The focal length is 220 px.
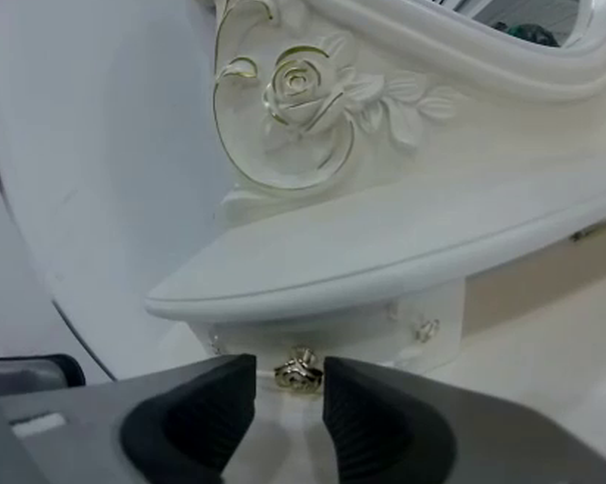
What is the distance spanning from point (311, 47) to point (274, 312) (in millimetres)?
189

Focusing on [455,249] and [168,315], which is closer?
[455,249]

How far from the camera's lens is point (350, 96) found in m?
0.158

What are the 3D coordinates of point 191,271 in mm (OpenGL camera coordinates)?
(-75, -20, -138)

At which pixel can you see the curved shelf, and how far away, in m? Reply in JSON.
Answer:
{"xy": [447, 242], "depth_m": 0.073}

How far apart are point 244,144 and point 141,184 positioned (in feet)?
0.623

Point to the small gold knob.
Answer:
[299, 374]

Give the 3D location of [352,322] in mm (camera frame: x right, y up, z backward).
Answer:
(24, -39, -103)

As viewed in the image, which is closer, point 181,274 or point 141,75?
point 181,274

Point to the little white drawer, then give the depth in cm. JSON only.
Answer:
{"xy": [366, 321], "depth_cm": 10.3}

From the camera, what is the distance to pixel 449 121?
0.510 feet

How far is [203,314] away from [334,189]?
0.486ft

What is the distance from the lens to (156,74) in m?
0.203

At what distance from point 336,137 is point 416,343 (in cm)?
15.8

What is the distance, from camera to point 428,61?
136 millimetres

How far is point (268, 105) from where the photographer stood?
16.1 cm

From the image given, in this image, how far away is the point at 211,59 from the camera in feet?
0.629

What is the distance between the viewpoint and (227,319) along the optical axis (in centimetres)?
9.0

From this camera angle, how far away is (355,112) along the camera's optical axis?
164mm

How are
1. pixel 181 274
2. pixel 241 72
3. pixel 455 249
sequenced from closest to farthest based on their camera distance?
pixel 455 249 < pixel 181 274 < pixel 241 72
